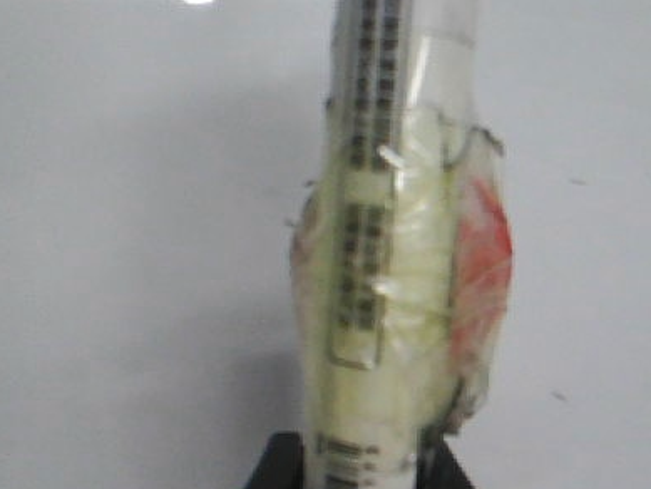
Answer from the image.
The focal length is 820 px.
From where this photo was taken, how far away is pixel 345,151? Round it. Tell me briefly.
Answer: I'd say 8cm.
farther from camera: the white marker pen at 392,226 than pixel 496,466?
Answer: no
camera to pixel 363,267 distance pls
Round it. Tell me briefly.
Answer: The depth is 8cm.
